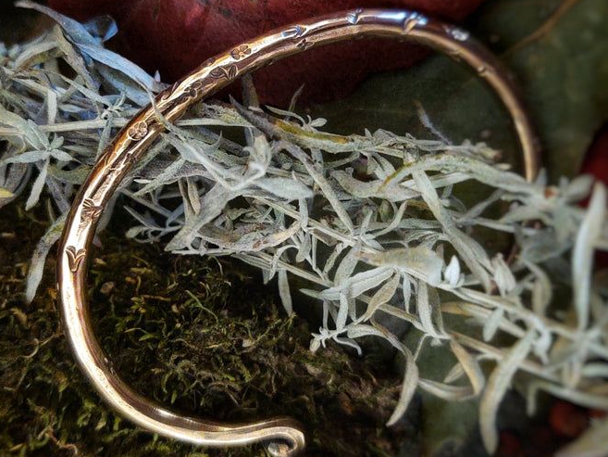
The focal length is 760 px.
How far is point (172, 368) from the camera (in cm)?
10.2
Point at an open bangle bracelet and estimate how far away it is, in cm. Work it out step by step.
Location: (173, 109)
Endpoints: (84, 373), (399, 13)
Span in pixels = √((399 − 84)² + (373 − 13)²) = 478 px
Real span ≈ 5.8 cm
Distance = focal length × real span ÷ span in pixels = 760 × 5.8 ÷ 478 = 9.2 cm
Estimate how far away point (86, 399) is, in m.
0.10
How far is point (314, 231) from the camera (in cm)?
9.6
